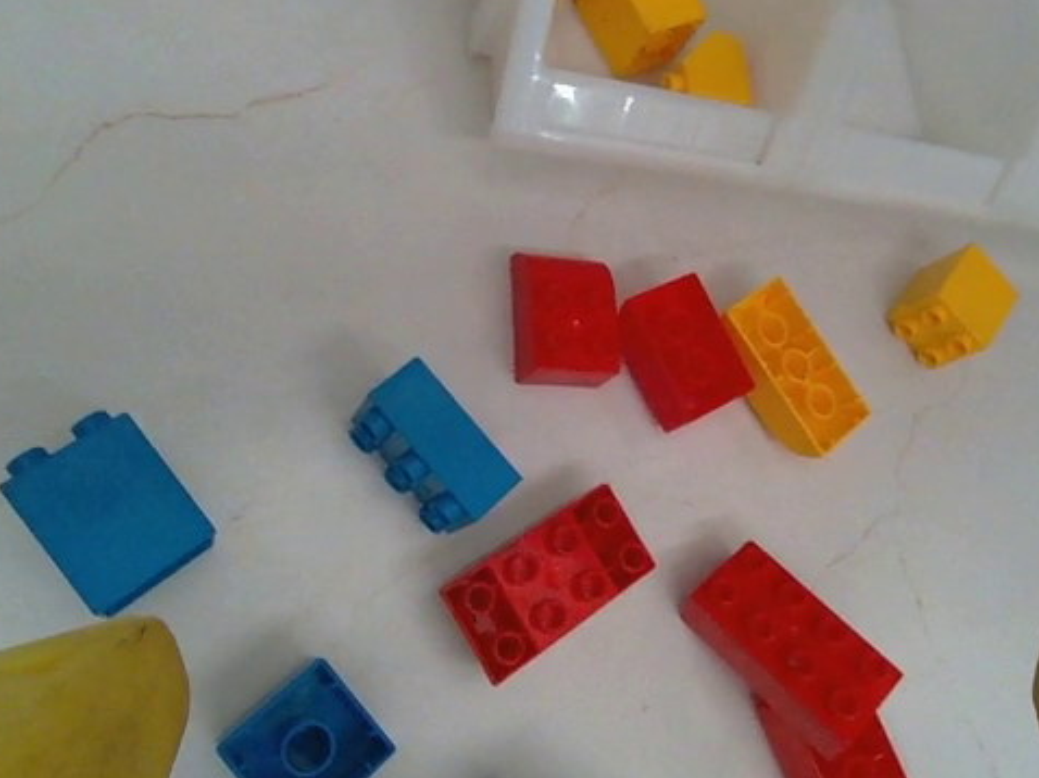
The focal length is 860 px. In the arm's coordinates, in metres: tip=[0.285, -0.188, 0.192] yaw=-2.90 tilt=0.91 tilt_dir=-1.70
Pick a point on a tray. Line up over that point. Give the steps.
Tray: pixel (648, 120)
Going straight down, the gripper lands at: (344, 675)
Offset right in the picture ~ 0.079 m
Offset up in the picture ~ 0.181 m
Picture right, in the arm's axes = (cos(yaw), sin(yaw)) = (cos(-2.90), sin(-2.90)) = (-0.971, -0.239)
Picture up, in the arm's axes = (-sin(yaw), cos(yaw)) = (0.239, -0.971)
Move = offset right * picture right + offset up * picture up = 0.079 * (-0.971, -0.239) + 0.181 * (0.239, -0.971) = (-0.033, -0.195) m
New position = tip + move = (0.285, -0.188) + (-0.033, -0.195) = (0.252, -0.383) m
Length of the move = sqrt((-0.033)**2 + (-0.195)**2) = 0.198 m
Already lined up (within 0.02 m)? 0.198 >= 0.02, so no
